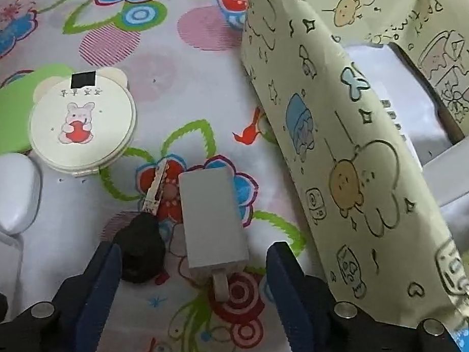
Operator: Give a pixel on a grey bar, and its distance along the optical axis in cm.
Robot: x=211, y=223, 13.7 cm
